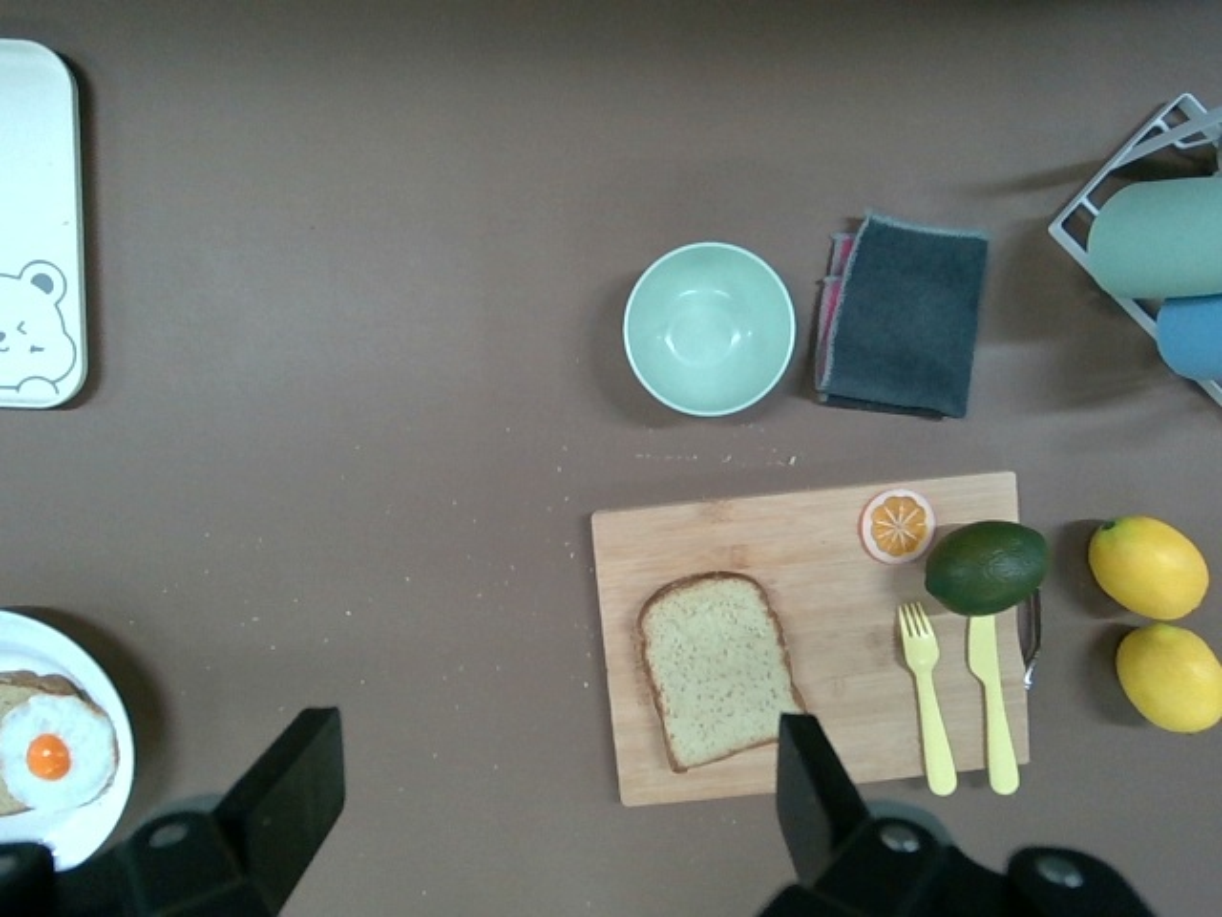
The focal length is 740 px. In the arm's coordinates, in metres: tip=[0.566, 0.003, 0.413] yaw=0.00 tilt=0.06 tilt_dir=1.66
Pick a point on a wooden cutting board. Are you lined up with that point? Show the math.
Wooden cutting board: at (833, 597)
Spot straight below the gripper: (600, 506)
Offset right in the picture: about 0.180 m
Offset up in the picture: about -0.072 m
Picture right, in the arm's axes = (cos(yaw), sin(yaw)) = (cos(0.00), sin(0.00)) = (1.000, 0.000)
Picture up, in the arm's axes = (-sin(yaw), cos(yaw)) = (0.000, 1.000)
Move = offset right * picture right + offset up * picture up = 0.180 * (1.000, 0.000) + (-0.072) * (0.000, 1.000) = (0.180, -0.072) m
Goal = tip + move = (0.566, 0.003) + (0.180, -0.072) = (0.746, -0.069) m
Length of the move = sqrt(0.180^2 + (-0.072)^2) = 0.194 m
Lined up (within 0.02 m)? 0.194 >= 0.02, so no
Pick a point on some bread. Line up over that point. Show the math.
Bread: at (715, 654)
Spot straight below the gripper: (600, 506)
Offset right in the picture: about 0.085 m
Offset up in the picture: about -0.110 m
Picture right, in the arm's axes = (cos(yaw), sin(yaw)) = (cos(0.00), sin(0.00)) = (1.000, 0.000)
Picture up, in the arm's axes = (-sin(yaw), cos(yaw)) = (0.000, 1.000)
Move = offset right * picture right + offset up * picture up = 0.085 * (1.000, 0.000) + (-0.110) * (0.000, 1.000) = (0.085, -0.110) m
Goal = tip + move = (0.566, 0.003) + (0.085, -0.110) = (0.651, -0.107) m
Length of the move = sqrt(0.085^2 + (-0.110)^2) = 0.139 m
Lined up before the move (within 0.02 m)? 0.139 >= 0.02, so no
